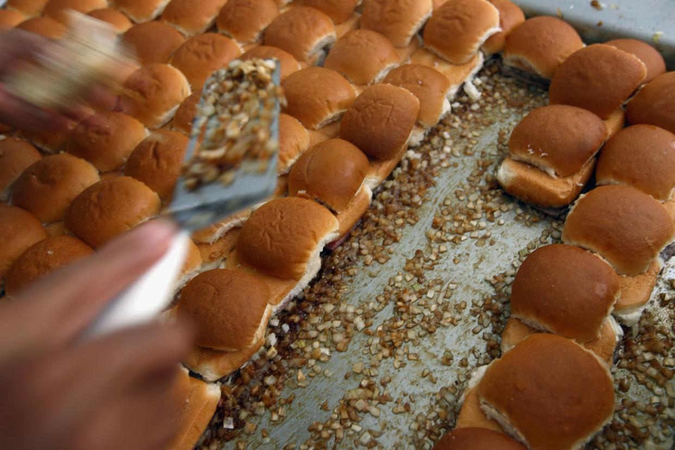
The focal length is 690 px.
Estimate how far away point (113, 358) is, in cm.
28.0
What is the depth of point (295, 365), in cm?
50.8
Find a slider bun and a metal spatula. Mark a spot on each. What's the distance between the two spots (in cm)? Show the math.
Slider bun: pixel (565, 292), depth ≈ 46.8 cm
Metal spatula: pixel (210, 185), depth ≈ 37.8 cm
Offset across the image ≈ 23.3 cm
Depth offset = 46.8 - 37.8 = 9.0 cm
Total distance = √(offset across the image² + depth offset²) = √(23.3² + 9.0²) = 25.0 cm
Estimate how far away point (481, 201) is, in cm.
58.2
